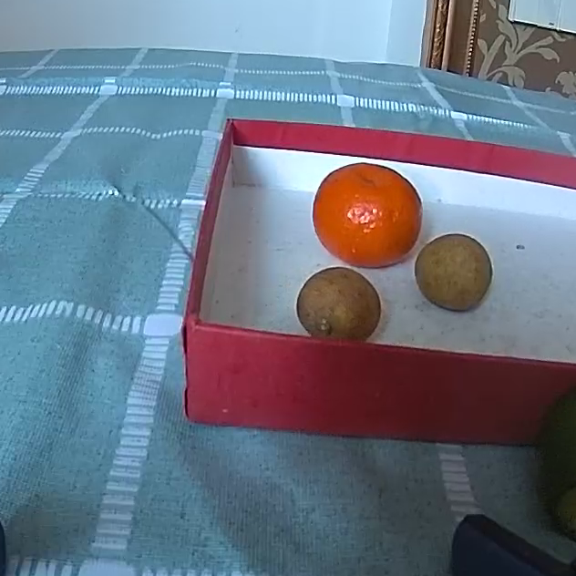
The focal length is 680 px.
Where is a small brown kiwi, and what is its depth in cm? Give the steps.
Pixel: (336, 302)
Opposite edges: (296, 303), (380, 303)
Size in the image = 380 - 296 = 84 px
Physical size ≈ 2.7 cm
Distance from the camera = focal length * physical size / size in the image = 680 * 2.7 / 84 = 21.9 cm
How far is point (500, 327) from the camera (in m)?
0.240
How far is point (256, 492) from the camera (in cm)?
17.4
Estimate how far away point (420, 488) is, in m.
0.177
